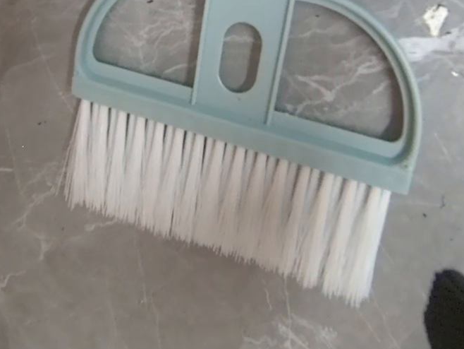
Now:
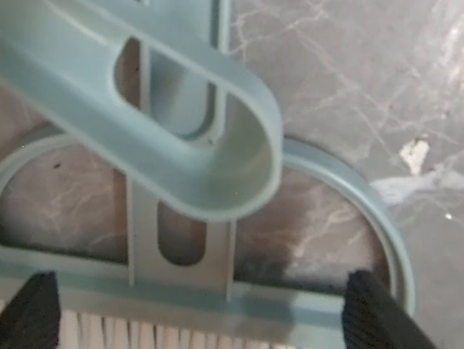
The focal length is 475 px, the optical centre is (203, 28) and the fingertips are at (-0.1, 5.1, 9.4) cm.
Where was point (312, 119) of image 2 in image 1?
out of view
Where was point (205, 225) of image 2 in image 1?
[259, 60]
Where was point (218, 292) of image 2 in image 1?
[261, 118]
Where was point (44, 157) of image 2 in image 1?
out of view
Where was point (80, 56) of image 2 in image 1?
out of view
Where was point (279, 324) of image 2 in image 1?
[309, 147]
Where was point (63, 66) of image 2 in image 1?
out of view
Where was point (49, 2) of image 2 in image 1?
out of view
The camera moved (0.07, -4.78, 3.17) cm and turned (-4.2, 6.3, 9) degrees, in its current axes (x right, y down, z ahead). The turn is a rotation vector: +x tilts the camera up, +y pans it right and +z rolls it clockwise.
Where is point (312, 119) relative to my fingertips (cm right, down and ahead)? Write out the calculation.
Same point in image 1: out of view, so can't triangulate
Depth by eye ≈ 10.7 cm
Right of the camera ≈ 2.5 cm
Down from the camera ≈ 1.9 cm
Offset = (right, down, depth) - fingertips = (2.5, 1.9, 10.7) - (-0.1, 5.1, 9.4) = (2.6, -3.2, 1.3) cm
If I closed now, would that point be between the fingertips? no
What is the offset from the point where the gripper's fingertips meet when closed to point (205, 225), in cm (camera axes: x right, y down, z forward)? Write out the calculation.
Same point in image 1: (259, 60)
Lens distortion: small
Corrected for the turn = (259, 60) rotated by (4.2, -6.3, -9) degrees = (208, 20)
Shift in y = 20 - 225 = -205 px
Pixels from centre = 20 - 28 = -8 px
Depth = (focal length × move down - pixels from centre × move ahead) / shift = (475 × (-4.78) - (-8) × 3.17) / (-205) = (-2270.5 - (-25.36)) / (-205) = -2245.14 / (-205) = 11.0 cm
Right of the camera ≈ 0.1 cm
Down from the camera ≈ 4.2 cm
Offset = (right, down, depth) - fingertips = (0.1, 4.2, 11.0) - (-0.1, 5.1, 9.4) = (0.2, -0.9, 1.6) cm
If I closed now, would that point be between the fingertips? no
